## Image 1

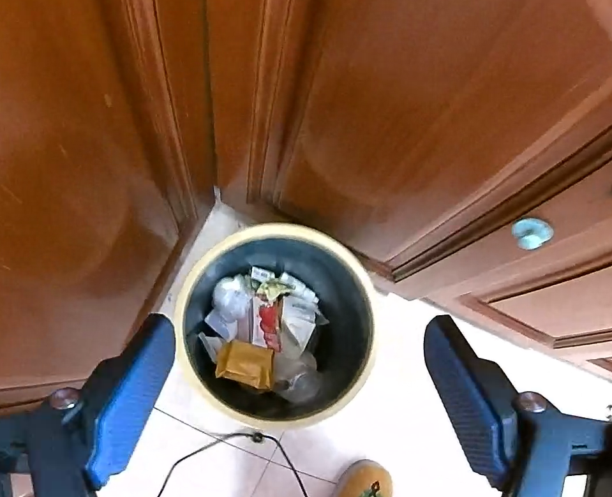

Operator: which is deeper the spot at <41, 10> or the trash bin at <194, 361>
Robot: The trash bin at <194, 361>.
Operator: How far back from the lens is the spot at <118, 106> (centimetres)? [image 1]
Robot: 22.2 cm.
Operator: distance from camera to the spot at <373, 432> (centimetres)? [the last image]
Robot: 64.7 cm.
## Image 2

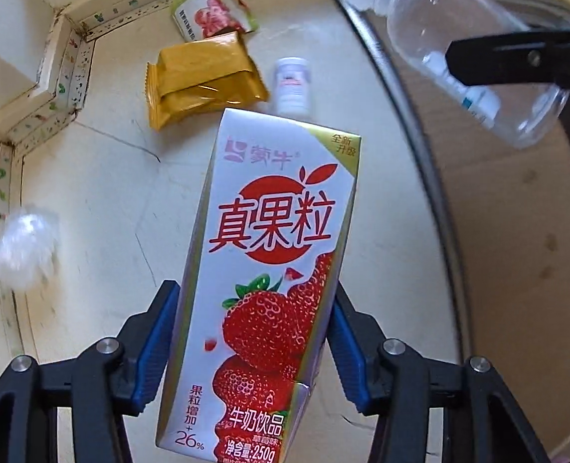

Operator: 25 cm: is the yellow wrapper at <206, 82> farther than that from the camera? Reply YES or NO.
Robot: NO.
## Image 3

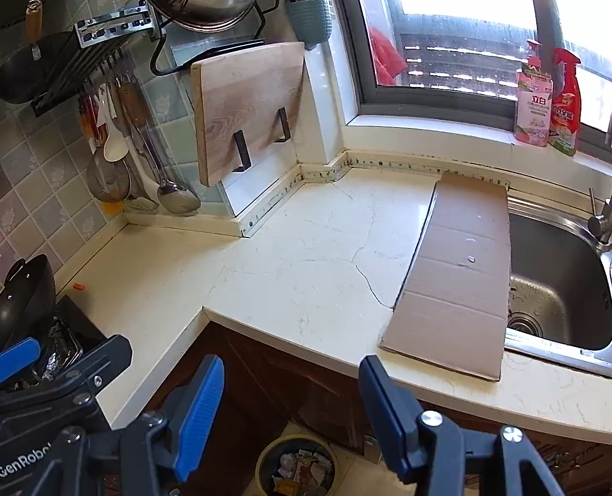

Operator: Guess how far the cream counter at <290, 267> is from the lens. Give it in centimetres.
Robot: 50.8 cm.
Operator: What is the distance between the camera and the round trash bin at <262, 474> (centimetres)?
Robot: 65.0 cm.
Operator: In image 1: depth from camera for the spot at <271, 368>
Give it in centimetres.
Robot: 51.5 cm.
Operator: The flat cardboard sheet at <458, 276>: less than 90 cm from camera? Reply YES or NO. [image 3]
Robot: YES.
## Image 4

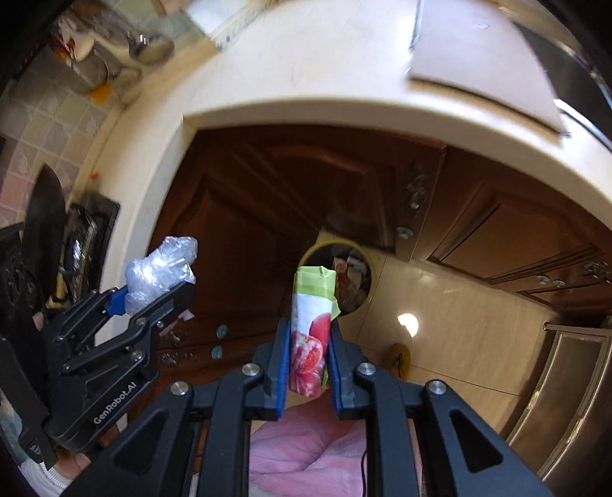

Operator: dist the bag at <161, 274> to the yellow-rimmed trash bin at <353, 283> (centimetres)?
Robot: 70.8 cm.
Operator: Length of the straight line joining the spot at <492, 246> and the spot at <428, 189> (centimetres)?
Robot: 24.4 cm.
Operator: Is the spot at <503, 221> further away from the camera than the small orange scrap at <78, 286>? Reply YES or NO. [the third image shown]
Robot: NO.
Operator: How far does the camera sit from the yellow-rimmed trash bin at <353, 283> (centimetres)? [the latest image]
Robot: 78.9 cm.
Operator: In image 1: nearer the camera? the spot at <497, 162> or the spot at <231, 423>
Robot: The spot at <497, 162>.
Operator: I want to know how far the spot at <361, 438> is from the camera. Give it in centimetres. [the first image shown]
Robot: 64.1 cm.
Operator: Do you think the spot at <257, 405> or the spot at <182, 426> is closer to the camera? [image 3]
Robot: The spot at <182, 426>.
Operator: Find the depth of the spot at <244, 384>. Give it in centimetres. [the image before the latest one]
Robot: 65.7 cm.
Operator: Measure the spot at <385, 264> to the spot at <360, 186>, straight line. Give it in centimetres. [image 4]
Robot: 54.9 cm.
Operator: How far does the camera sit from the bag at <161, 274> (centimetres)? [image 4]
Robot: 13.4 cm.
